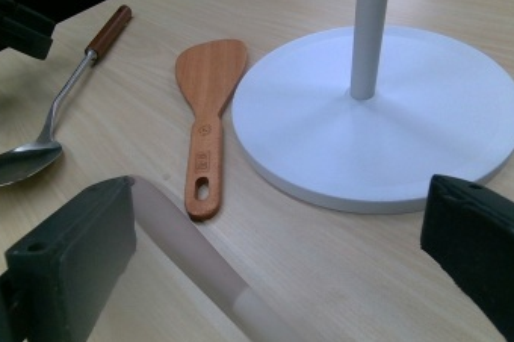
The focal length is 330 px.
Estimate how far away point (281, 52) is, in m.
0.306
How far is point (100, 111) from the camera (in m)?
0.313
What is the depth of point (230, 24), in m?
0.385
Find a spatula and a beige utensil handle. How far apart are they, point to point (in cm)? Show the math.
Spatula: at (210, 64), depth ≈ 32.3 cm
Beige utensil handle: at (203, 185), depth ≈ 22.8 cm
Gap across the image ≈ 11.5 cm
Depth gap = 32.3 − 22.8 = 9.5 cm
Straight-line distance = √(gap across the image² + depth gap²) = √(11.5² + 9.5²) = 14.9 cm
